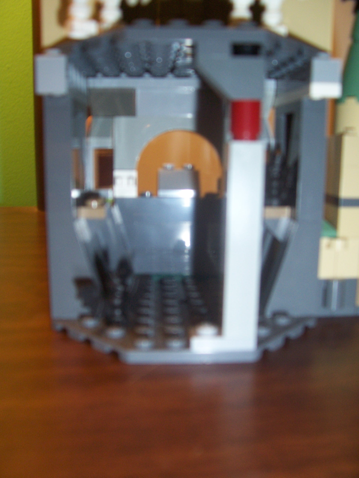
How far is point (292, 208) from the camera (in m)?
0.137
